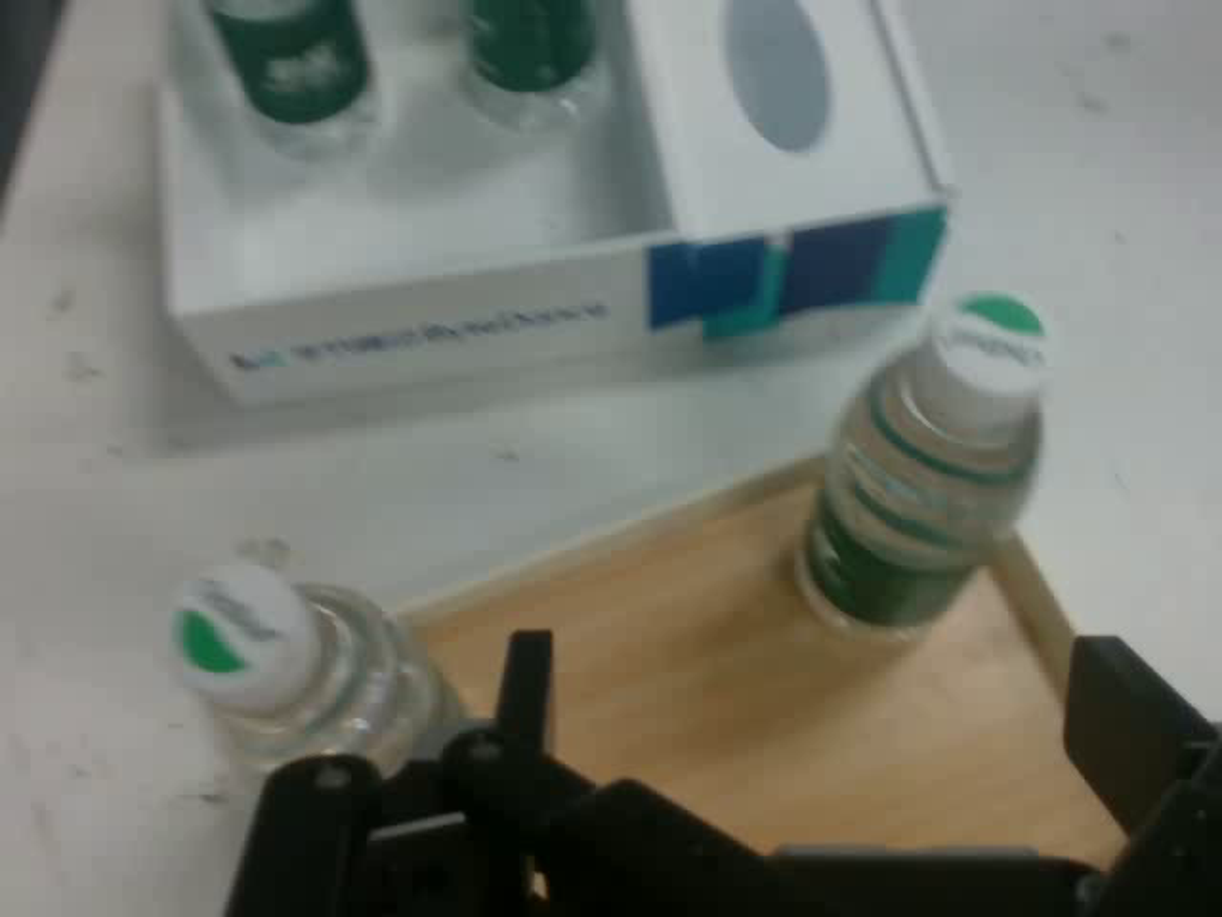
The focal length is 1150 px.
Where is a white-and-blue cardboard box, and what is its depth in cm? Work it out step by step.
Pixel: (753, 186)
Opposite edges: (164, 205), (949, 189)
Span in the image = √((949 - 164)² + (205 - 189)²) = 785 px
True span ≈ 30.4 cm
Distance = focal length · true span / span in the image = 1150 · 30.4 / 785 = 44.5 cm
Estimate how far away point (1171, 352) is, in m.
0.50
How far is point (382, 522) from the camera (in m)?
0.48
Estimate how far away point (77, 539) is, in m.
0.48
